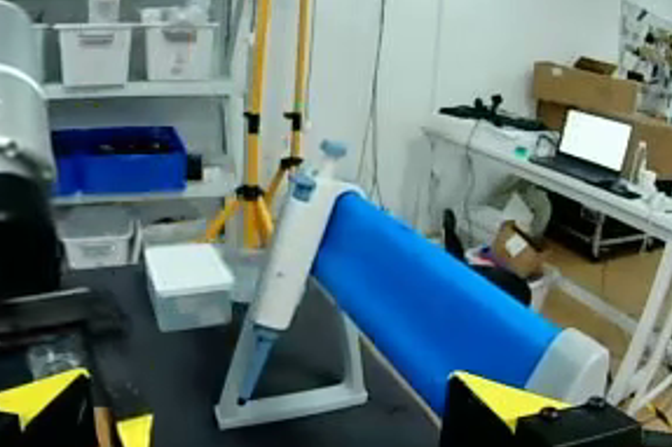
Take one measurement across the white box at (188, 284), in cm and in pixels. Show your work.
True size ≈ 11.0 cm
Opposite edges: (150, 291), (234, 278)
Size in the image = √((234 − 150)² + (291 − 278)²) = 85 px
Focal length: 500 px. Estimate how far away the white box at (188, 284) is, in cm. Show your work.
Distance from the camera = focal length × true size ÷ size in the image = 500 × 11.0 ÷ 85 = 64.7 cm
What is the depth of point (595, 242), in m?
2.598
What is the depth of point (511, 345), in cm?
18.8
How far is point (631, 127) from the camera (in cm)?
159.4
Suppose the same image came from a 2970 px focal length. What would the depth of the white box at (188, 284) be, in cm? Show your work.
Distance from the camera = focal length × true size ÷ size in the image = 2970 × 11.0 ÷ 85 = 384.4 cm
